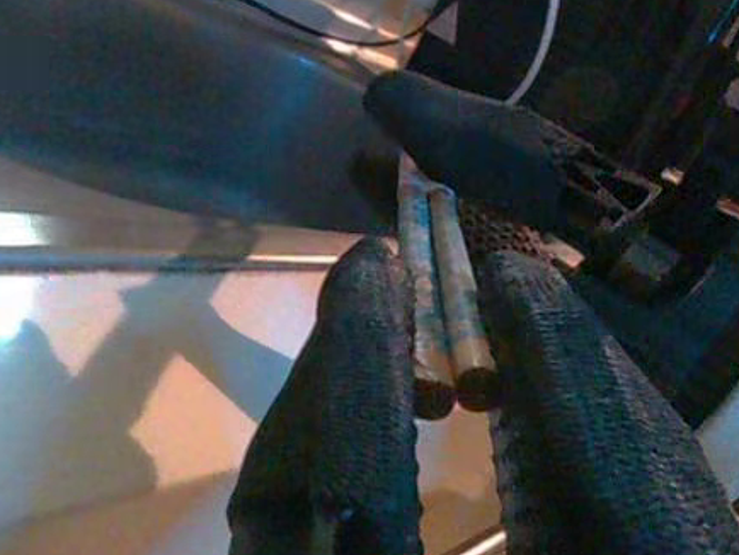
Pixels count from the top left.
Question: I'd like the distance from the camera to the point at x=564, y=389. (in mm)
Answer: Estimated at 68 mm.

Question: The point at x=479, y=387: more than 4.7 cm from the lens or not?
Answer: Yep.

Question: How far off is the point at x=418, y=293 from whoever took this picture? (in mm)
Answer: Roughly 101 mm from the viewpoint.

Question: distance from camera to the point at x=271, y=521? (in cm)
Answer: It's roughly 6.3 cm from the lens.

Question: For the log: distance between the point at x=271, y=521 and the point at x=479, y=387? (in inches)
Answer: That's roughly 1.2 in.

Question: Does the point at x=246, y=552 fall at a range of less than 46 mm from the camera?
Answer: Nope.

